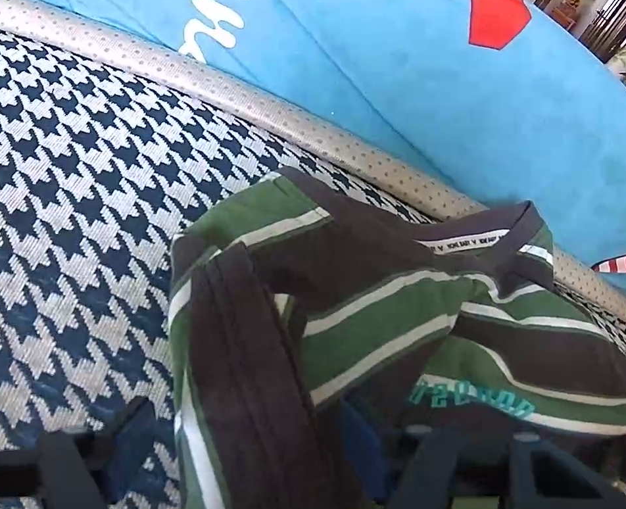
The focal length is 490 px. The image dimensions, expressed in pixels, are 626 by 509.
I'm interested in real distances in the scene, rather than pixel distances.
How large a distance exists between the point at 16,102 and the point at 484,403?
307 mm

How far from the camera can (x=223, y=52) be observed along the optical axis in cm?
32.1

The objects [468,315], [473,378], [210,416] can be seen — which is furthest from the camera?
[468,315]

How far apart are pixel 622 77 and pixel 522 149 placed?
220.6 cm

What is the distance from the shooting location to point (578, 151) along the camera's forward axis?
0.366 m

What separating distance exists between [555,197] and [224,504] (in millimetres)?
365

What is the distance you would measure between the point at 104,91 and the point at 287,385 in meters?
0.215

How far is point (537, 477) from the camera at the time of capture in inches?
3.25

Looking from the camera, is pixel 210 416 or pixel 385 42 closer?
pixel 210 416

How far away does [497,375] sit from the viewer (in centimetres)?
24.6

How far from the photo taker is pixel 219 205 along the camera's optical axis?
23.3cm

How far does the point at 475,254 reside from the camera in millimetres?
326

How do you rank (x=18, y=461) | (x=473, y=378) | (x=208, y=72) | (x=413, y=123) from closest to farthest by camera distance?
(x=18, y=461)
(x=473, y=378)
(x=208, y=72)
(x=413, y=123)

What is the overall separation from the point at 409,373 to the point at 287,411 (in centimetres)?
6.5

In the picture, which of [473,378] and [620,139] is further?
[620,139]

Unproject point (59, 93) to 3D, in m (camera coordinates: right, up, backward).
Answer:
(-0.146, 0.099, -0.252)

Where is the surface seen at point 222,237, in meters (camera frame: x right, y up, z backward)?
(-0.040, 0.008, -0.218)

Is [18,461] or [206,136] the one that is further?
[206,136]

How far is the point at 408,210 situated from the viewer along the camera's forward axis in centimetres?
34.4

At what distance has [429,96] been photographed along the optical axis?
0.343 meters

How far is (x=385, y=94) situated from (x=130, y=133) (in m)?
0.183

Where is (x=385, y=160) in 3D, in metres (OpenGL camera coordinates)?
(0.053, 0.067, -0.345)

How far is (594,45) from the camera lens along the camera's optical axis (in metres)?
3.440
